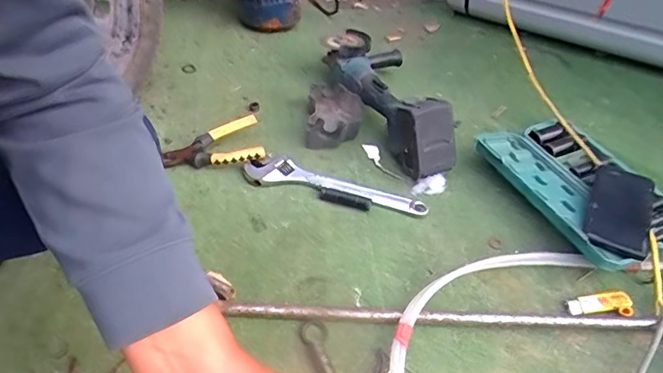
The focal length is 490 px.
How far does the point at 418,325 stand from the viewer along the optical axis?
605mm

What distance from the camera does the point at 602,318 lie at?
62.0 centimetres

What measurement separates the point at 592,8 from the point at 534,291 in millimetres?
676

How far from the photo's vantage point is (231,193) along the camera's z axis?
75.6cm

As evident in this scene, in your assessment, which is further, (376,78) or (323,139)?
(376,78)

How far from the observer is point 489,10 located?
114.9cm

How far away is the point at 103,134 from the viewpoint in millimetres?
341

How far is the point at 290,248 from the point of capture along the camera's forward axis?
2.217 ft

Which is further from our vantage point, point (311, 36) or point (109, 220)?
point (311, 36)

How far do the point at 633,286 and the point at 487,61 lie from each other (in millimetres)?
645

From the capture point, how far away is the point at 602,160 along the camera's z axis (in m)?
0.84

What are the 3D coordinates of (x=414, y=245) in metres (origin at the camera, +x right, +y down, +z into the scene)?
(0.122, 0.086, 0.715)

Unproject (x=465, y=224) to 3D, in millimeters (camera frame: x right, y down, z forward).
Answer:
(208, 59, 759)

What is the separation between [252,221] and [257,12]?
25.96 inches

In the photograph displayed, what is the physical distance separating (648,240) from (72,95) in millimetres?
709

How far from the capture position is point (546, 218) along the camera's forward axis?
728 mm

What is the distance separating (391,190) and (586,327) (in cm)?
33.0

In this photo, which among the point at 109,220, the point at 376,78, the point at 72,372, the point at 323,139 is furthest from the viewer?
the point at 376,78

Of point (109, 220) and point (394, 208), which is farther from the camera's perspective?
point (394, 208)

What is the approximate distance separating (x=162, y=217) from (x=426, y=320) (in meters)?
0.37

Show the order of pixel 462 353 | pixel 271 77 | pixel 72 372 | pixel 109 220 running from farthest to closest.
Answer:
pixel 271 77
pixel 462 353
pixel 72 372
pixel 109 220

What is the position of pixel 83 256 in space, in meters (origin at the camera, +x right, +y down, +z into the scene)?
(-0.166, 0.047, 0.327)

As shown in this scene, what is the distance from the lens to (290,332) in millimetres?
580
